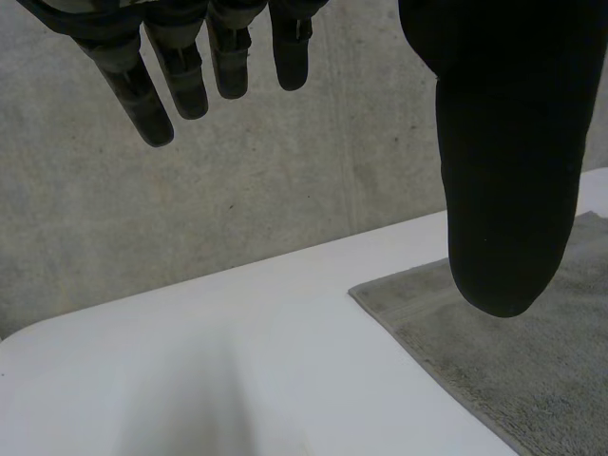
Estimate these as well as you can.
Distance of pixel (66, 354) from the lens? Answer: 43.8 cm
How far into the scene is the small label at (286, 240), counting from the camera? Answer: I can't spot any small label.
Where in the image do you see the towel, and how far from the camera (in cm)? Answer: (494, 351), 30.7 cm
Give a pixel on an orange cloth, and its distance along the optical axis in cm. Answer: I can't tell, because I don't see any orange cloth.
